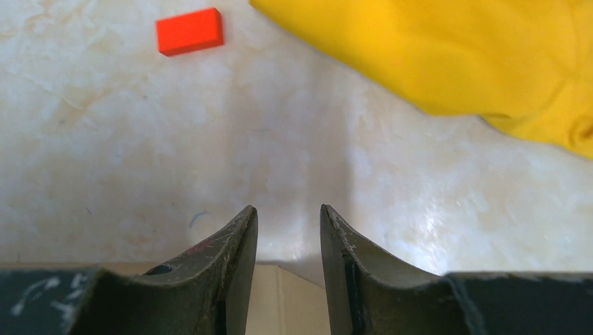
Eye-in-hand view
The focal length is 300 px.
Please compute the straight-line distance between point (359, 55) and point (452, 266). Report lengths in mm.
roughly 149 mm
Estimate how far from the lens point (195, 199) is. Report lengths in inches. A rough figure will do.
roughly 9 in
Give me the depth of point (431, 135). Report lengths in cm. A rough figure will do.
roughly 20 cm
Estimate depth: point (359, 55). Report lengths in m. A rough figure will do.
roughly 0.19 m
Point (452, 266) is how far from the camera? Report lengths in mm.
roughly 197 mm
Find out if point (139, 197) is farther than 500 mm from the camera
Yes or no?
no
